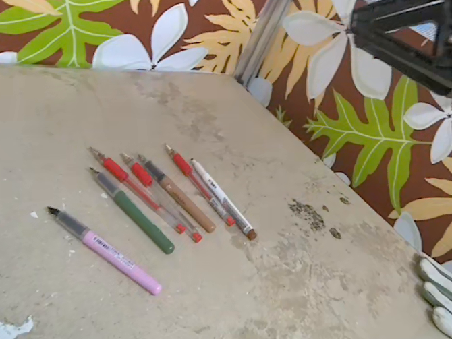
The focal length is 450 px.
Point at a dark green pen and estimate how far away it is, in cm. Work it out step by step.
Location: (149, 228)
Endpoints: (92, 168), (171, 252)
Size in pixels = √((171 - 92)² + (252 - 168)²) = 115 px
Physical size ≈ 12.0 cm
Distance from the camera = focal length × physical size / size in pixels = 450 × 12.0 / 115 = 47.0 cm
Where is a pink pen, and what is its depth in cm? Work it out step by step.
Location: (108, 253)
Endpoints: (48, 206), (159, 292)
Size in pixels = √((159 - 48)² + (292 - 206)²) = 140 px
Physical size ≈ 12.3 cm
Distance from the camera = focal length × physical size / size in pixels = 450 × 12.3 / 140 = 39.5 cm
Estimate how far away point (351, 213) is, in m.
0.68
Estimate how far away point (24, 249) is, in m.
0.37
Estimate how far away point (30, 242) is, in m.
0.37
